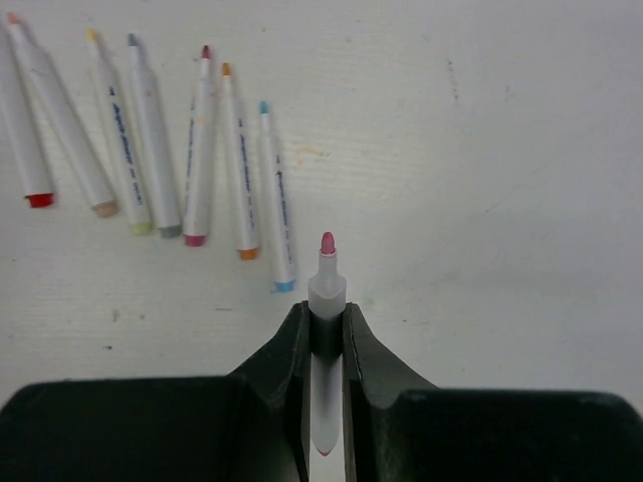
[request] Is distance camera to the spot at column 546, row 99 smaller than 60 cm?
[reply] yes
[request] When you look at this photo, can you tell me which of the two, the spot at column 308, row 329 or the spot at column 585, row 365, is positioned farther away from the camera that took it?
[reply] the spot at column 585, row 365
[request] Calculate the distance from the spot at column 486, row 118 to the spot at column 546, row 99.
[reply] about 4.4 cm
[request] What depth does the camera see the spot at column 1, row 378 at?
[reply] about 22.9 cm
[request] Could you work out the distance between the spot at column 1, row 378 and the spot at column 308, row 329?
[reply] about 21.8 cm
